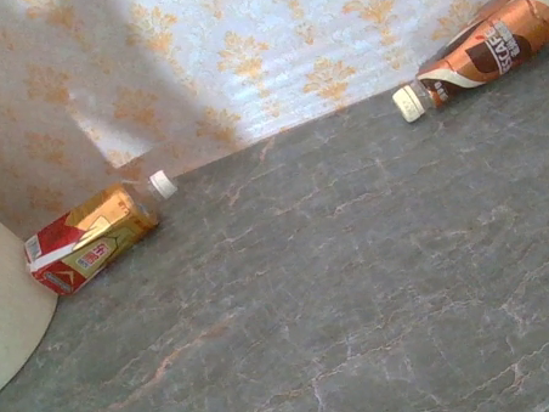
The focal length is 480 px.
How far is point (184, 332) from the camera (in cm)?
44.1
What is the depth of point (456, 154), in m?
0.421
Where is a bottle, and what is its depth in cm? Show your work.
Location: (528, 15)
Edge pixels: (465, 27), (501, 75)
Size in the image = √((501 - 465)² + (75 - 27)²) = 60 px
Actual size ≈ 5.4 cm
Depth = focal length × actual size / size in the image = 480 × 5.4 / 60 = 43.2 cm
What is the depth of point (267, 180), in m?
0.519
